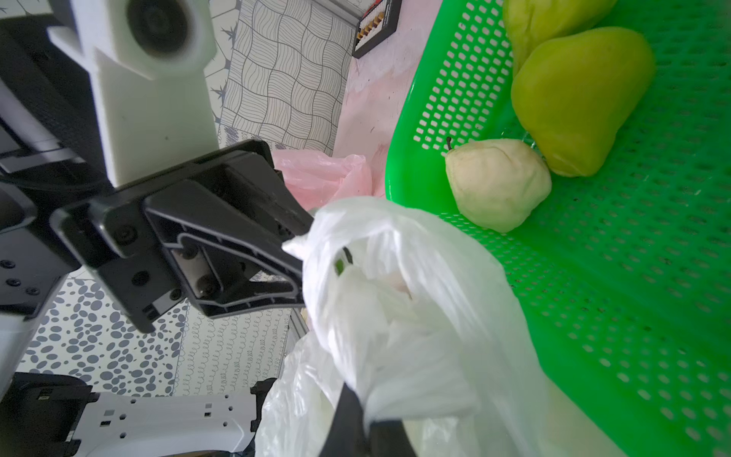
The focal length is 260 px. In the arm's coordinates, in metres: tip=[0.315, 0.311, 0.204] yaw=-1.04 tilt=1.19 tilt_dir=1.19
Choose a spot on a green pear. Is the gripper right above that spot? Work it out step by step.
Green pear: at (582, 81)
Where the gripper would land: (571, 350)
Offset right in the picture ≈ 0.064 m
Offset up in the picture ≈ 0.145 m
Picture right, in the arm's axes = (cos(yaw), sin(yaw)) = (cos(-1.04), sin(-1.04)) = (0.506, -0.862)
Picture up, in the arm's axes = (-sin(yaw), cos(yaw)) = (0.862, 0.506)
Move = offset right * picture right + offset up * picture up = 0.064 * (0.506, -0.862) + 0.145 * (0.862, 0.506) = (0.157, 0.018) m
Target = tip + move = (0.315, 0.311) + (0.157, 0.018) = (0.472, 0.329) m
Distance to move = sqrt(0.157^2 + 0.018^2) = 0.158 m
Lined up (within 0.02 m)? 0.158 >= 0.02, so no
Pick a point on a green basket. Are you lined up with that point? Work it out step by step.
Green basket: at (615, 259)
Where the gripper would land: (571, 350)
Offset right in the picture ≈ 0.039 m
Offset up in the picture ≈ 0.056 m
Picture right, in the arm's axes = (cos(yaw), sin(yaw)) = (cos(-1.04), sin(-1.04)) = (0.506, -0.862)
Picture up, in the arm's axes = (-sin(yaw), cos(yaw)) = (0.862, 0.506)
Move = offset right * picture right + offset up * picture up = 0.039 * (0.506, -0.862) + 0.056 * (0.862, 0.506) = (0.068, -0.005) m
Target = tip + move = (0.315, 0.311) + (0.068, -0.005) = (0.383, 0.306) m
Distance to move = sqrt(0.068^2 + (-0.005)^2) = 0.068 m
Lined up (within 0.02 m)? 0.068 >= 0.02, so no
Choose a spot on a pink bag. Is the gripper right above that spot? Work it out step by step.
Pink bag: at (321, 178)
Where the gripper would land: (571, 350)
Offset right in the picture ≈ -0.234 m
Offset up in the picture ≈ 0.213 m
Picture right, in the arm's axes = (cos(yaw), sin(yaw)) = (cos(-1.04), sin(-1.04)) = (0.506, -0.862)
Picture up, in the arm's axes = (-sin(yaw), cos(yaw)) = (0.862, 0.506)
Move = offset right * picture right + offset up * picture up = -0.234 * (0.506, -0.862) + 0.213 * (0.862, 0.506) = (0.065, 0.309) m
Target = tip + move = (0.315, 0.311) + (0.065, 0.309) = (0.380, 0.620) m
Distance to move = sqrt(0.065^2 + 0.309^2) = 0.316 m
Lined up (within 0.02 m)? 0.316 >= 0.02, so no
